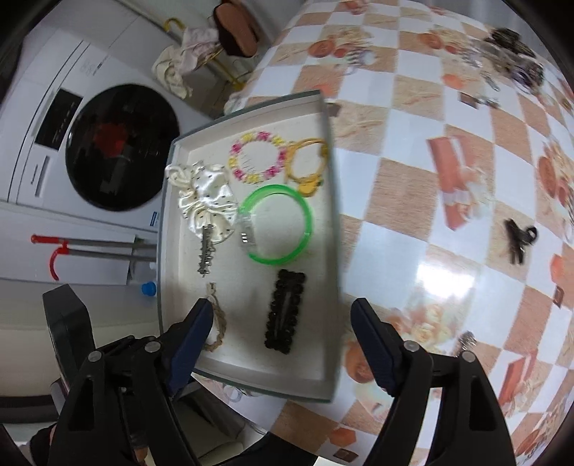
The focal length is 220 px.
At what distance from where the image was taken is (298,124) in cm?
22.1

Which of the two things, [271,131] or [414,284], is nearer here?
[414,284]

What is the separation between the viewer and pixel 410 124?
0.175m

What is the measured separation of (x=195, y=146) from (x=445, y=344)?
0.380m

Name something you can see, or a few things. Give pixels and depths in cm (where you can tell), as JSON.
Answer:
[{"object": "braided tan tie", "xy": [219, 323]}, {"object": "shallow white tray", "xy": [334, 251], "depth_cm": 19.3}, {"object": "cream dotted scrunchie", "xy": [206, 204], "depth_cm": 21.8}, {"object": "pink-yellow bead bracelet", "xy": [257, 160]}, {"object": "green bangle", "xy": [276, 224]}, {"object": "black studded clip", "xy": [285, 310], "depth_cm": 19.8}]

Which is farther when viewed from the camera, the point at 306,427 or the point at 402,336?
the point at 306,427

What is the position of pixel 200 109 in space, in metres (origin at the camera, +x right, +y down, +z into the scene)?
(-0.462, -0.778, 1.031)

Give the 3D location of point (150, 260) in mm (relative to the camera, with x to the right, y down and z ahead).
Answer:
(-465, 57, 691)

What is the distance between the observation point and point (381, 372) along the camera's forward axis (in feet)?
0.233

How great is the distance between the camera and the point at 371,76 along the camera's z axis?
19.5 cm

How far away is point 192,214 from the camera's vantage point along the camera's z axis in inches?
8.90

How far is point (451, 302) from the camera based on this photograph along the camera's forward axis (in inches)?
5.78

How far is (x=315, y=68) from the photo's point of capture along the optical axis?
225 millimetres

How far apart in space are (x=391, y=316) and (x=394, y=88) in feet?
0.813

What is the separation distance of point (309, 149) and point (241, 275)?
14.8cm

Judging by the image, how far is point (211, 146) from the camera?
0.883 feet

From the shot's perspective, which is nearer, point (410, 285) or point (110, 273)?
point (410, 285)

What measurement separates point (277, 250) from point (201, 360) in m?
0.169
